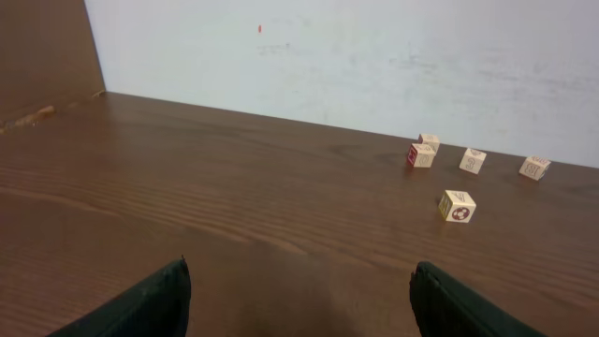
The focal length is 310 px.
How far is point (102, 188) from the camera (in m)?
0.385
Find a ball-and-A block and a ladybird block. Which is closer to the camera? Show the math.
Ball-and-A block: at (421, 153), depth ≈ 48.4 cm
Ladybird block: at (456, 205), depth ≈ 37.5 cm
Compare the depths: 37.5 < 48.4
Closer: ladybird block
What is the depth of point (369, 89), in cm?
56.0
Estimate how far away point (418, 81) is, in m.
0.538
